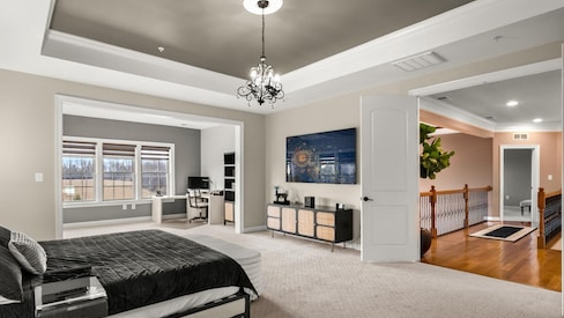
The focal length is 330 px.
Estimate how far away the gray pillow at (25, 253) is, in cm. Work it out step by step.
Endpoints: (10, 232), (46, 269)
Actual size: about 37.9 cm
Size in pixels = sqrt((46 - 10)^2 + (269 - 232)^2) = 52 px
Distance from the camera = focal length * actual size / size in pixels = 330 * 37.9 / 52 = 240.5 cm
